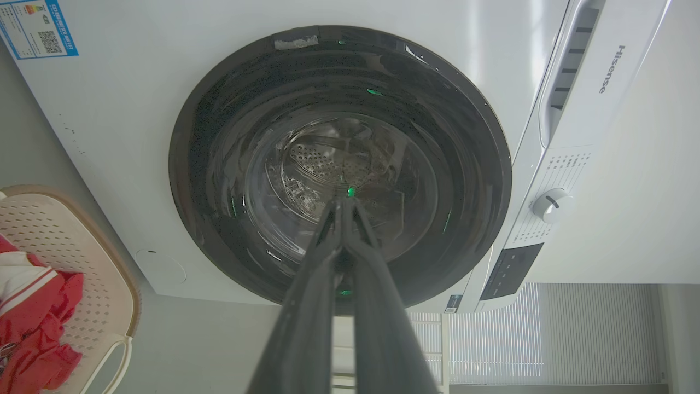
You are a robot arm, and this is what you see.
Operator: what is distance of the point at <403, 139> to the camera
Round it.
Robot: That's 38 cm.
Operator: Which is nearer to us in this shot, the point at <119, 327> or the point at <450, 159>?
Robot: The point at <450, 159>, I think.
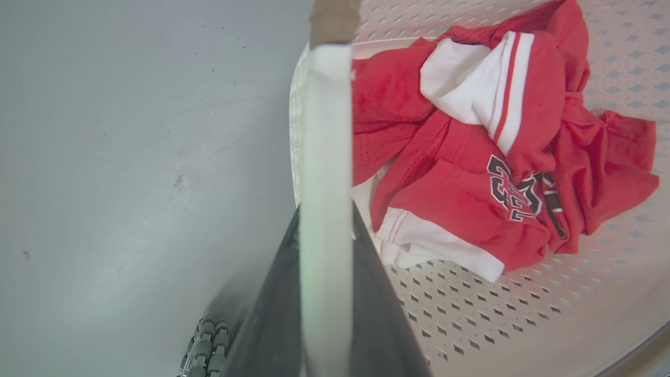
Operator: what is distance of the point at <479, 158> to the camera
Round it.
Robot: That's 22 cm.
Operator: Which is nearer to us in this shot, the point at <506, 266> or the point at <194, 54>?
Robot: The point at <506, 266>, I think.
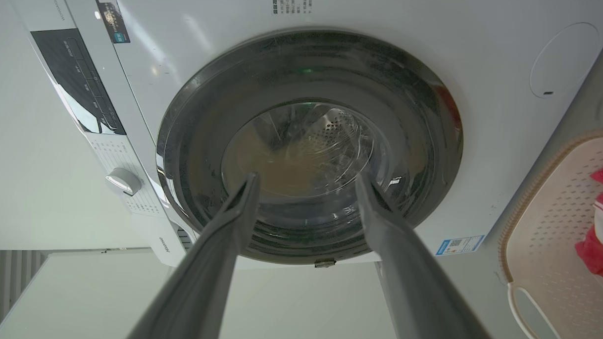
Operator: what is distance of the point at <181, 110> to the camera
Round it.
Robot: That's 31 cm.
Operator: Which is nearer to us in this shot, the point at <242, 91> or the point at <454, 130>?
Robot: The point at <242, 91>, I think.
